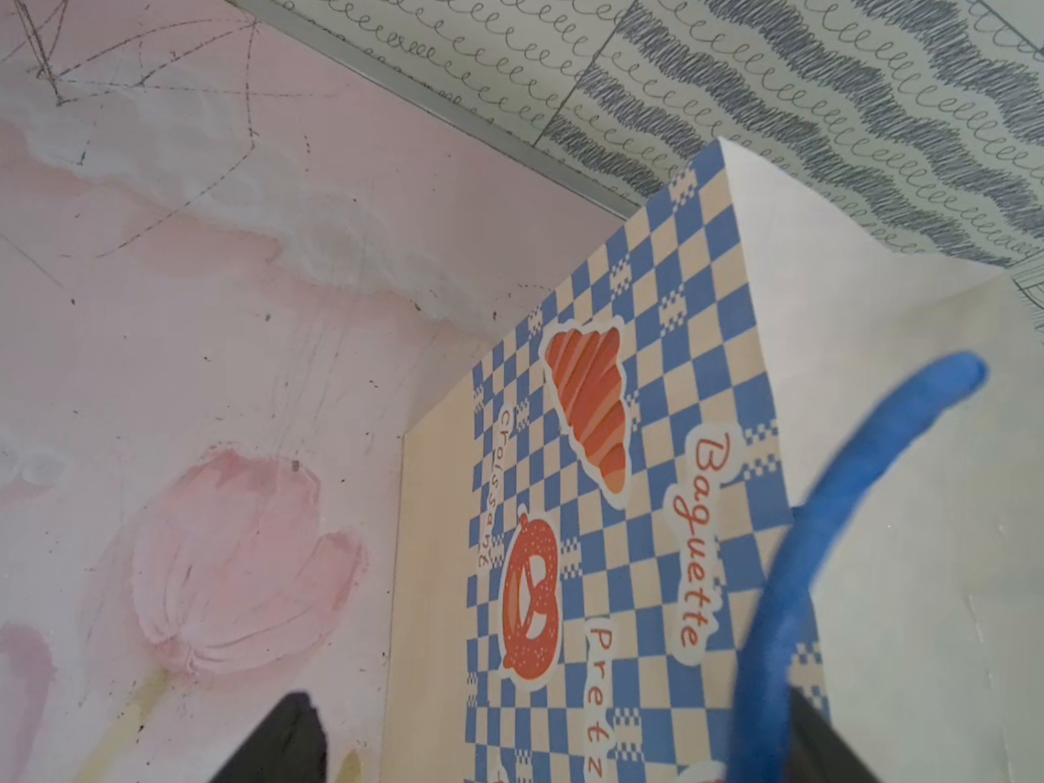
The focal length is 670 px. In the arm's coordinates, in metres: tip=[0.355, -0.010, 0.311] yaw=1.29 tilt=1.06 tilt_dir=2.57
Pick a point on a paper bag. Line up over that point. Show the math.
Paper bag: at (622, 455)
Spot straight below the gripper: (264, 752)
Offset right in the image ≈ 0.067 m
Offset up in the image ≈ 0.075 m
Image right, in the arm's axes = (cos(yaw), sin(yaw)) = (cos(1.29), sin(1.29)) = (0.277, 0.961)
Image up, in the arm's axes = (-sin(yaw), cos(yaw)) = (-0.961, 0.277)
Move = offset right * image right + offset up * image up = 0.067 * (0.277, 0.961) + 0.075 * (-0.961, 0.277) = (-0.054, 0.085) m
Goal = tip + move = (0.355, -0.010) + (-0.054, 0.085) = (0.301, 0.075) m
Distance to move = sqrt((-0.054)^2 + 0.085^2) = 0.101 m
Lined up already (within 0.02 m)? 0.101 >= 0.02, so no
